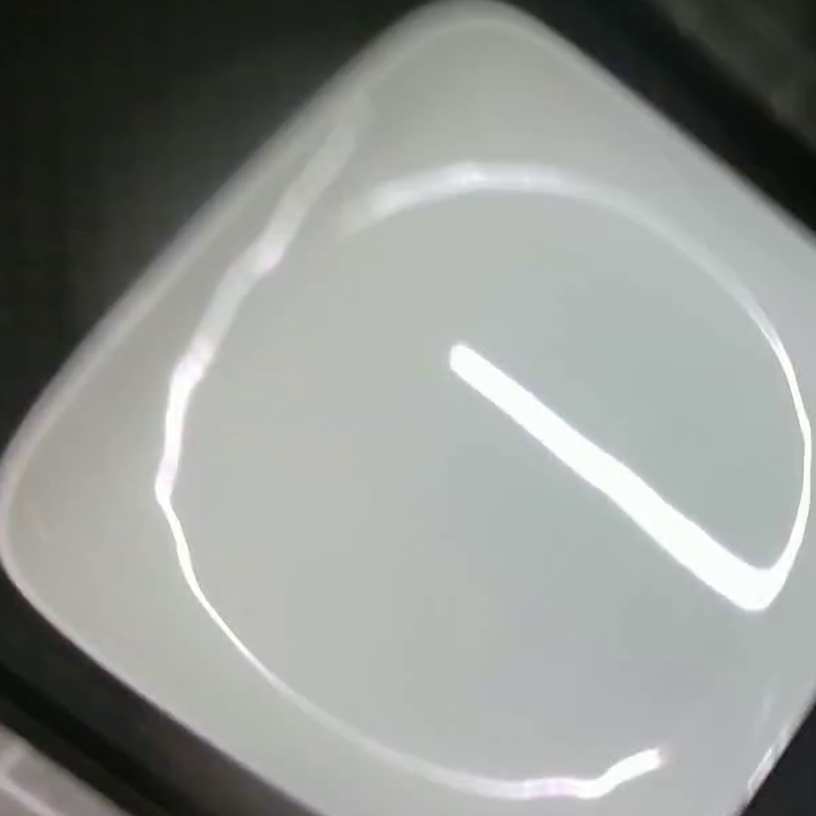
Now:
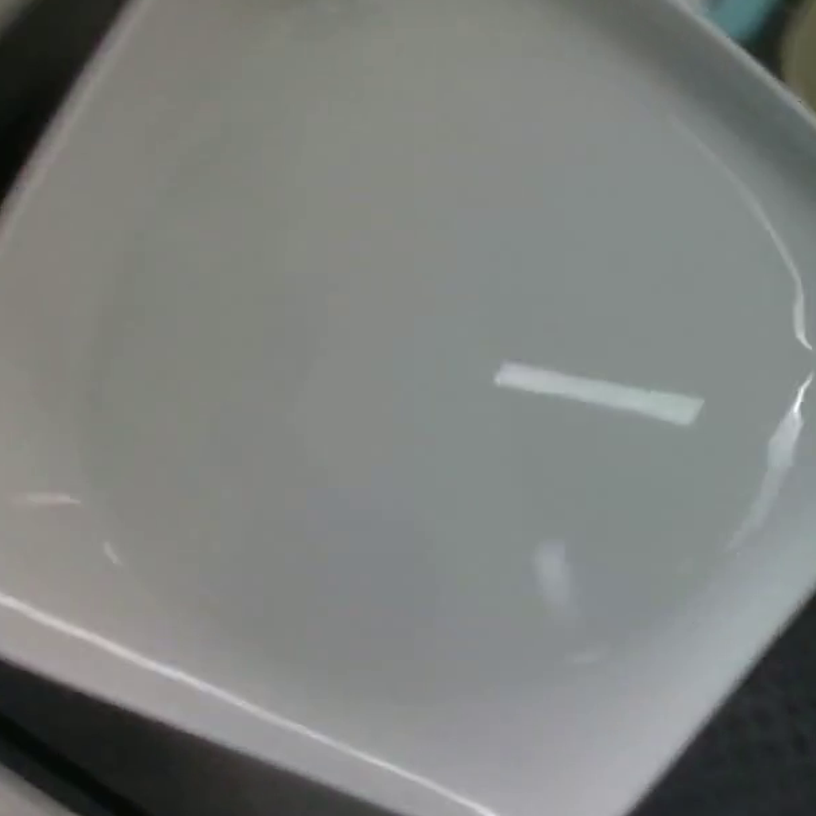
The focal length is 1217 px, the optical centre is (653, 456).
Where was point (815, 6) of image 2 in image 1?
out of view
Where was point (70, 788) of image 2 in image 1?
out of view
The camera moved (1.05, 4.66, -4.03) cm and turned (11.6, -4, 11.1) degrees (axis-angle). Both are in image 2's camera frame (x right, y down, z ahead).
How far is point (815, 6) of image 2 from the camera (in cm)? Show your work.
Same point in image 1: out of view, so can't triangulate
Estimated depth ~ 42.5 cm
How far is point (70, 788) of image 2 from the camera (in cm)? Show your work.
Same point in image 1: out of view, so can't triangulate
Estimated depth ~ 37.5 cm
